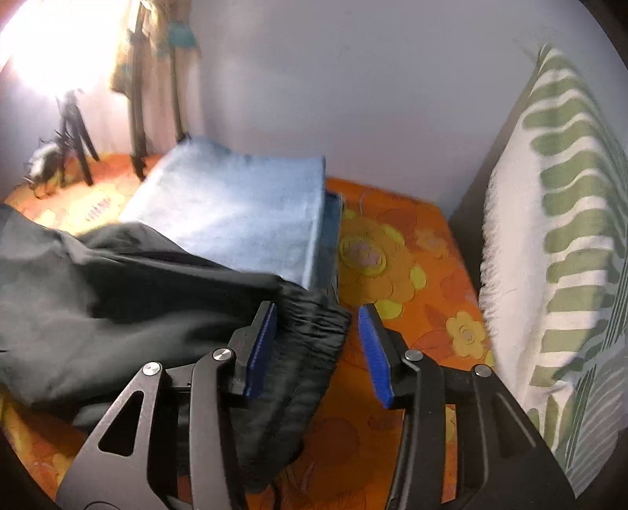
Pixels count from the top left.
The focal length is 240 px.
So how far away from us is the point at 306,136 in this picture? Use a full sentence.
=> The depth of the point at 306,136 is 36.3 cm.
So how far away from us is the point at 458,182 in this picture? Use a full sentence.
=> The depth of the point at 458,182 is 38.6 cm.
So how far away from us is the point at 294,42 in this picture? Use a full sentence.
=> The depth of the point at 294,42 is 25.2 cm.
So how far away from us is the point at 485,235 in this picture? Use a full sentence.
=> The depth of the point at 485,235 is 29.9 cm.
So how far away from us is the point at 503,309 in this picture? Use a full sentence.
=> The depth of the point at 503,309 is 23.9 cm.
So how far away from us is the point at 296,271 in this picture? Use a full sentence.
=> The depth of the point at 296,271 is 19.7 cm.
